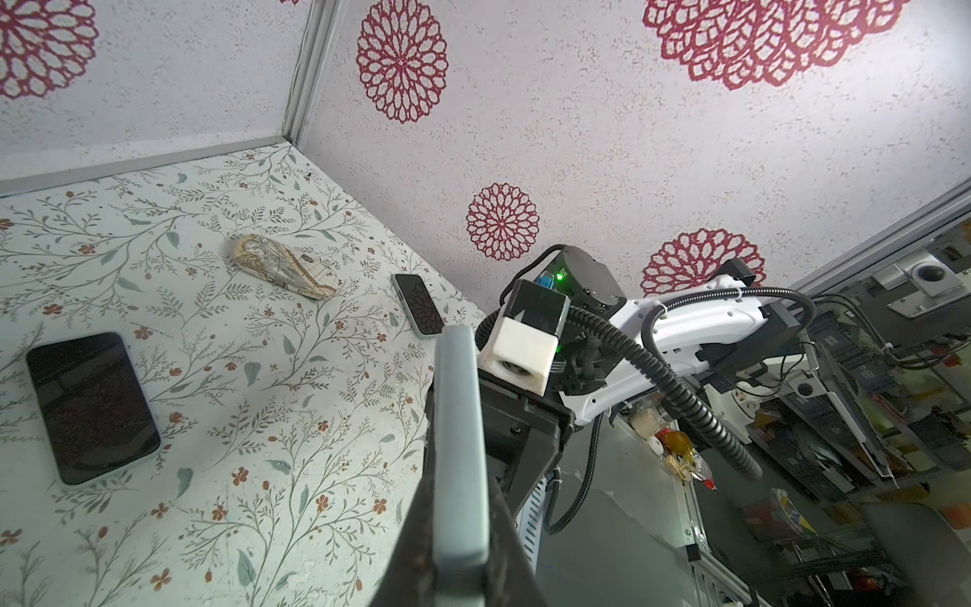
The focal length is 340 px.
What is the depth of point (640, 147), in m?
0.626
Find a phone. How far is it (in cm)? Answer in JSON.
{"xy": [99, 422], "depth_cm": 33.0}
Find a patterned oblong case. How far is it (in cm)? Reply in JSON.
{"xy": [284, 266], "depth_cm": 52.9}
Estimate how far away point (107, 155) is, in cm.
51.4
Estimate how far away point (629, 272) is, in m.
0.736
